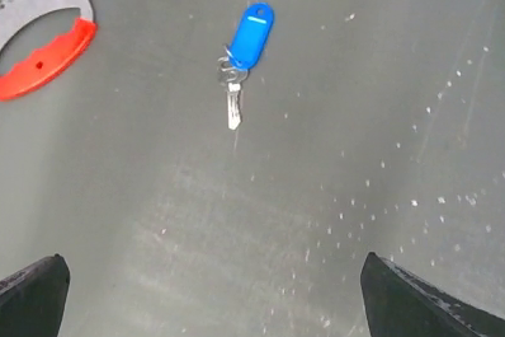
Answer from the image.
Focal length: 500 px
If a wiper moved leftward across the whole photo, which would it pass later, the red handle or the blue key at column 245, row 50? The red handle.
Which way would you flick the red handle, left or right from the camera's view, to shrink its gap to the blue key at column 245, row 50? Right.
